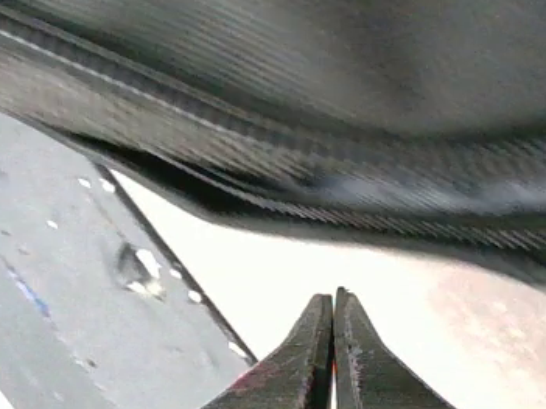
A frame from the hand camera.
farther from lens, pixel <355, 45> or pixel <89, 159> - pixel <89, 159>
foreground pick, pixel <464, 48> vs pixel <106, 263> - pixel <464, 48>
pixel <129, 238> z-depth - 0.217 meters
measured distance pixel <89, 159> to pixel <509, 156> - 0.144 meters
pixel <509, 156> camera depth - 0.128 meters
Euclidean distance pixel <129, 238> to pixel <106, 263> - 0.015 meters
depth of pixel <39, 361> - 0.252 meters
